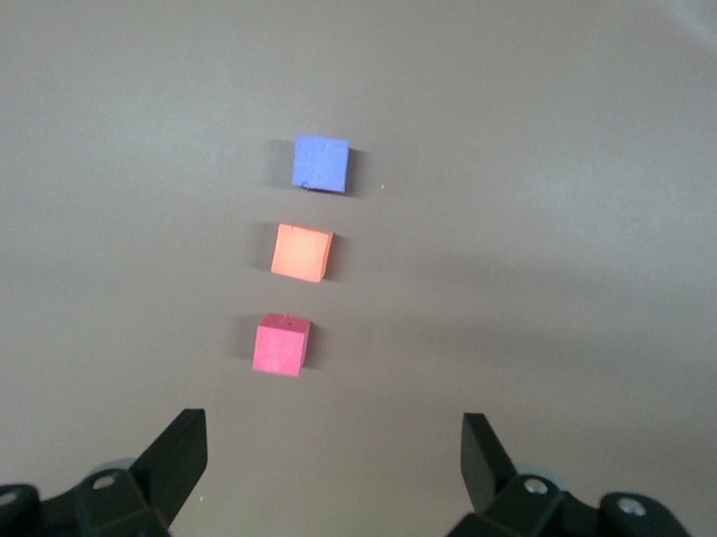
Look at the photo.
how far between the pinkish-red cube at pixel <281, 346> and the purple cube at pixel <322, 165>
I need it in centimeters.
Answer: 23.0 centimeters.
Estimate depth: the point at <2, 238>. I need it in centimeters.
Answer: 57.9 centimeters.
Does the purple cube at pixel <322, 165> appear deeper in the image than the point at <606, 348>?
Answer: No.
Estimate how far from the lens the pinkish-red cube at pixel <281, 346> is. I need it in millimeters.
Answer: 548 millimeters.
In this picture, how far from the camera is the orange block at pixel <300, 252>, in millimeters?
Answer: 530 millimeters.
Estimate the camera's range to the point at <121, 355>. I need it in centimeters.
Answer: 60.8 centimeters.
